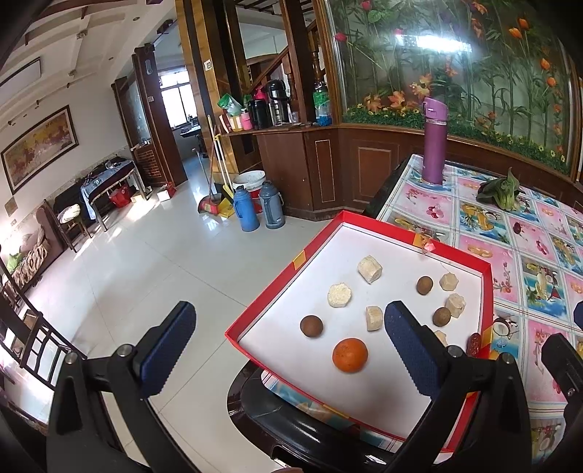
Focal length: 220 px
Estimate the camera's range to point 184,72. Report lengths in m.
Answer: 3.880 metres
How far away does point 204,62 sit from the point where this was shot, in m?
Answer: 1.398 metres
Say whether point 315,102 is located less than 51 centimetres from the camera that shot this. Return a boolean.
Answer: false
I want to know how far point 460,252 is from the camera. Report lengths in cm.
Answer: 25.4 centimetres
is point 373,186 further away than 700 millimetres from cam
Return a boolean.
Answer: true
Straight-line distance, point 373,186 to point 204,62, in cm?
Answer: 178.5 centimetres
